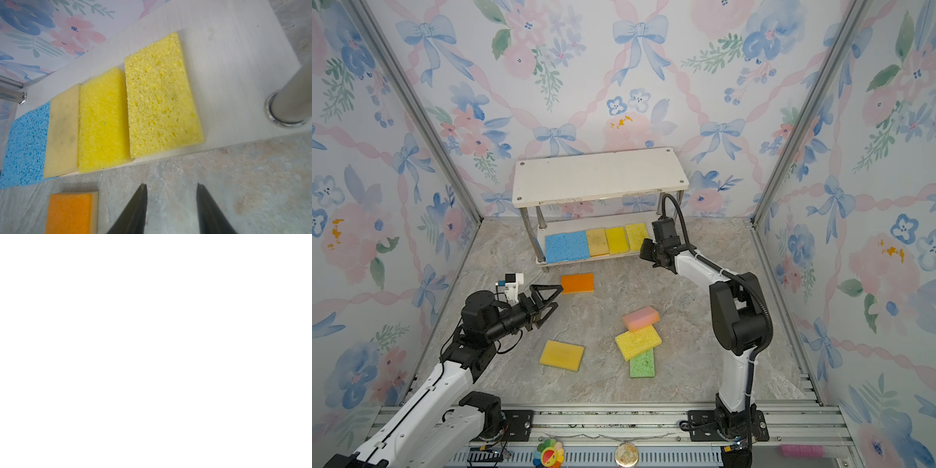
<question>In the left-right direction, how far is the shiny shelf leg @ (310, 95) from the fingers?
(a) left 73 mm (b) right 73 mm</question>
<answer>(b)</answer>
